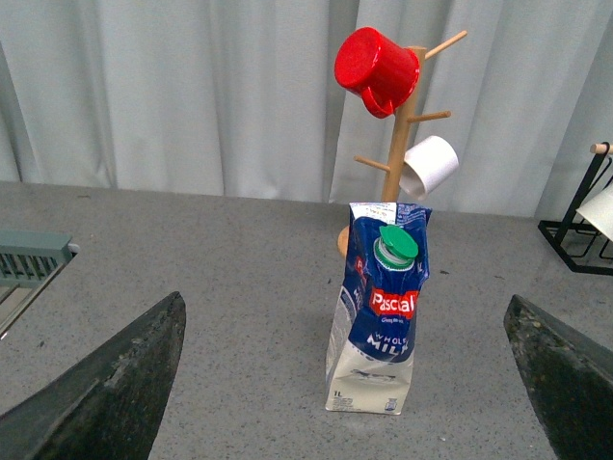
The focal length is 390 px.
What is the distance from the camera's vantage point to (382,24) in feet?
1.830

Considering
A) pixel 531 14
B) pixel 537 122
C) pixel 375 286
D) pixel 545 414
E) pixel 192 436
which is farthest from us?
pixel 537 122

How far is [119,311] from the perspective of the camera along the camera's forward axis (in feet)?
1.521

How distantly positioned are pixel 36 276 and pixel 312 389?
47.1cm

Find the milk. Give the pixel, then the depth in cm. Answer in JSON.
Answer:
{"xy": [382, 317], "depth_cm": 27.6}

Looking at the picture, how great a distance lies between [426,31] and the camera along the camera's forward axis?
571 millimetres

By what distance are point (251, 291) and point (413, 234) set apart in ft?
0.912

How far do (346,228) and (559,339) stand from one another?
1.798ft

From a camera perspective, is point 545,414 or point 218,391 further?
point 218,391

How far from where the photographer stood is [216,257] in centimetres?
56.3

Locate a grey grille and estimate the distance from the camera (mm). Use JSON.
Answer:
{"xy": [28, 256], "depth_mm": 565}

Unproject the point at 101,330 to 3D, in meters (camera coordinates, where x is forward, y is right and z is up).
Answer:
(0.437, -0.235, -0.115)

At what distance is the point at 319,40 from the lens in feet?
1.880

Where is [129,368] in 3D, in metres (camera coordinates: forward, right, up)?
(0.072, -0.034, -0.026)

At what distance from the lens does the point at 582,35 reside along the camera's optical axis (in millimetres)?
550

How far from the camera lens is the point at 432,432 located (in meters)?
0.357

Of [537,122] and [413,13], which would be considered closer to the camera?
[413,13]

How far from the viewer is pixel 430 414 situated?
373 millimetres

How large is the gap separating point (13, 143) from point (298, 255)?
57.0 cm
